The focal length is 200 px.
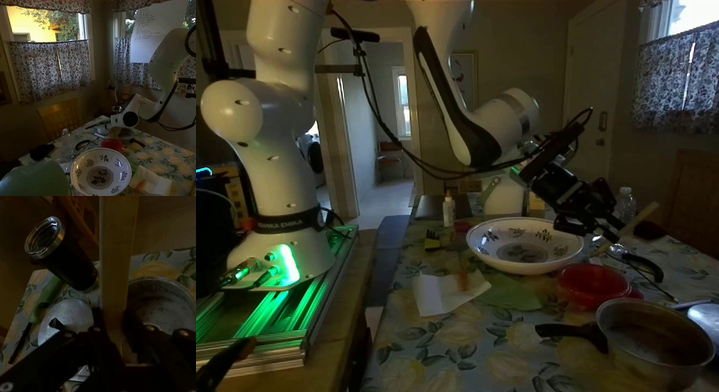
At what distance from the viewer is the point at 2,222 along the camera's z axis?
1.300 meters

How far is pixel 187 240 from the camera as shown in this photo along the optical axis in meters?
1.363

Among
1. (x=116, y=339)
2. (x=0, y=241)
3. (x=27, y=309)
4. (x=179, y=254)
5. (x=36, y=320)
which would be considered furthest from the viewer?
(x=0, y=241)

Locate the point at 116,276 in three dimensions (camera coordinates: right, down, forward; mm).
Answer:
(12, -12, 141)

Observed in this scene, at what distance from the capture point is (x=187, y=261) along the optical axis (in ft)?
1.317

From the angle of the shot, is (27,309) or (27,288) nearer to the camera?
(27,309)

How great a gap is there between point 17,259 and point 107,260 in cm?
139.7

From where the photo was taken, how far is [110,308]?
0.520ft

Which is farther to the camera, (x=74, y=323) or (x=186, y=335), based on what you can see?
(x=74, y=323)

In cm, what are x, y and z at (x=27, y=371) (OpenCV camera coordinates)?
(-3.2, 3.5, 8.7)

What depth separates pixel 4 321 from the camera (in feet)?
4.202

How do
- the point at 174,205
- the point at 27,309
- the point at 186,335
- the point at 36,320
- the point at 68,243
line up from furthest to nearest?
the point at 174,205 → the point at 27,309 → the point at 36,320 → the point at 68,243 → the point at 186,335

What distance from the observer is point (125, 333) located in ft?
0.540

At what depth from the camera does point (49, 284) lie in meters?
0.550

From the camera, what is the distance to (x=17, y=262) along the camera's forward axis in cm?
138.0

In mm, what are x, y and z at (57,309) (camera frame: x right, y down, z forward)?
(-101, 38, 481)

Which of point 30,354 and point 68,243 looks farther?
point 68,243

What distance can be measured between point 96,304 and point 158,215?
1387 mm

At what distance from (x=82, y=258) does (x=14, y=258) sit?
3.591 feet

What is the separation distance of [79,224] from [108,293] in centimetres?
108.1

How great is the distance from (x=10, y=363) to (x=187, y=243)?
127.4cm

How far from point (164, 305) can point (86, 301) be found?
179 millimetres

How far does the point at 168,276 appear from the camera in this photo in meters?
0.406
